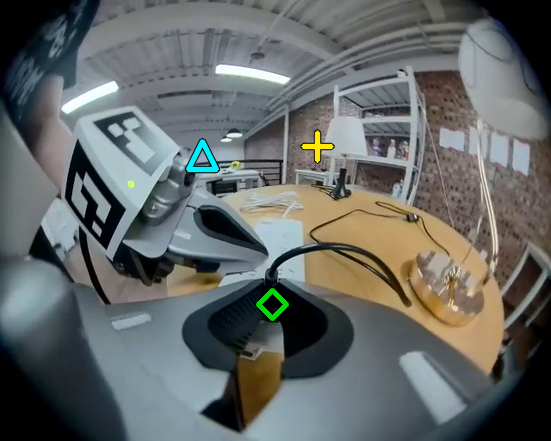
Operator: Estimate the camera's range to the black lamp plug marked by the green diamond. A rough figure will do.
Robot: 10 cm
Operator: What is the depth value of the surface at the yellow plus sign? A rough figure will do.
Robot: 236 cm
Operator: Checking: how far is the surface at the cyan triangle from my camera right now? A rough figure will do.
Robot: 438 cm
